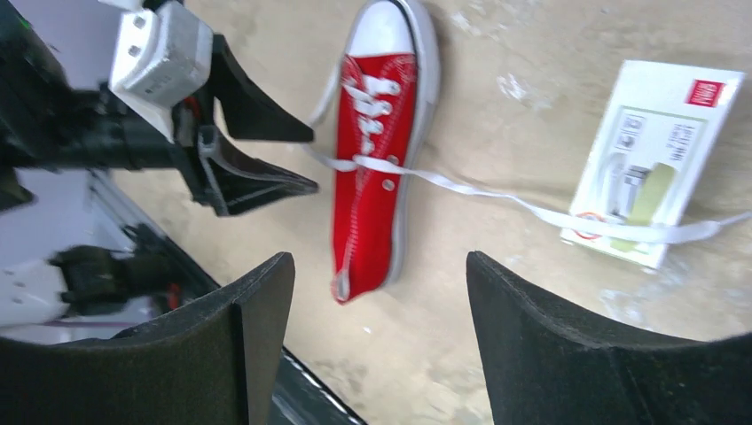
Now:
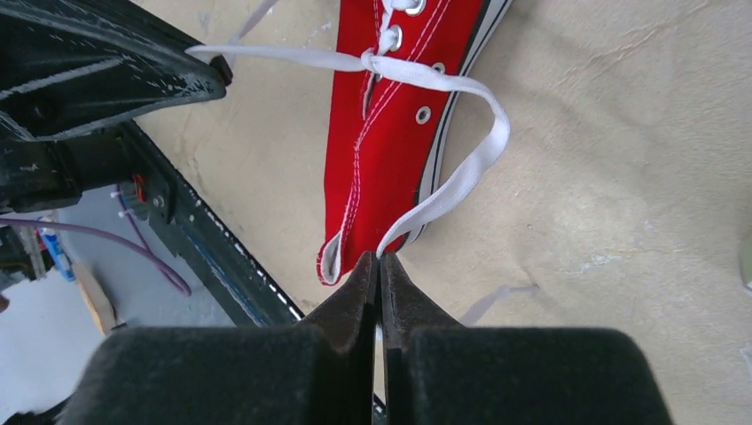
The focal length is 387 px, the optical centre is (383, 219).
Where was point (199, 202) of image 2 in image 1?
hidden
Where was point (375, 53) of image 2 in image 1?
[361, 154]
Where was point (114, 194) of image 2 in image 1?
[141, 309]
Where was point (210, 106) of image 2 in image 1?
[240, 216]
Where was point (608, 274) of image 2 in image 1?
[518, 269]
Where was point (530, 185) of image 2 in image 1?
[461, 223]
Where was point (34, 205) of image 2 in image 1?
[96, 308]
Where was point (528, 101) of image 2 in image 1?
[449, 173]
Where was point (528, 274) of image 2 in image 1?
hidden
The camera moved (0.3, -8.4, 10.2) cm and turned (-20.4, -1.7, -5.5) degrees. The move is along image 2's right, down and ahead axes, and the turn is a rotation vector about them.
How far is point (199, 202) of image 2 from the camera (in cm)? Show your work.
In image 1: hidden, so can't triangulate
Estimated depth ≈ 41.9 cm
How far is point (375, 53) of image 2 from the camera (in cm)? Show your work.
In image 1: (361, 154)
Lens distortion: small
With the camera's turn undone = (361, 154) rotated by (20.4, 1.7, 5.5) degrees = (385, -5)
Parallax in y = -5 - 53 = -58 px
Pixels from centre = -5 - 219 = -224 px
Depth = (focal length * move down - pixels from centre * move ahead) / parallax = (387 * (-8.4) - (-224) * 10.2) / (-58) = (-3250.8 - (-2284.8)) / (-58) = -966 / (-58) = 16.7 cm
